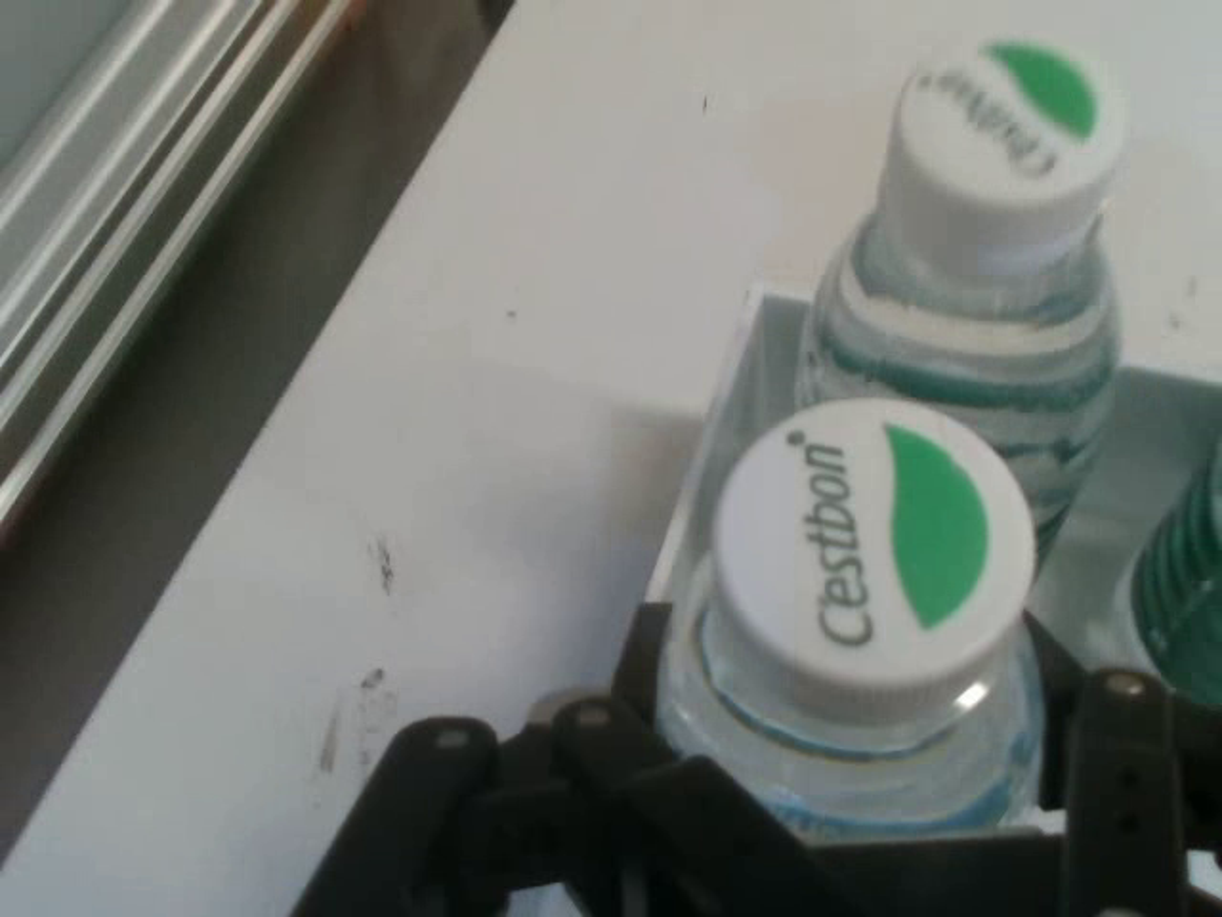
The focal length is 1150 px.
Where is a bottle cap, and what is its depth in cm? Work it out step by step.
Location: (1007, 128)
Endpoints: (979, 275), (1026, 43)
Size in the image = √((1026 − 979)² + (275 − 43)²) = 237 px
Real size ≈ 3.3 cm
Distance = focal length × real size / size in the image = 1150 × 3.3 / 237 = 16.0 cm
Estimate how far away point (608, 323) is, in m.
0.383
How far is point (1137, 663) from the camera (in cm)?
29.0
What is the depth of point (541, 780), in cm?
13.4
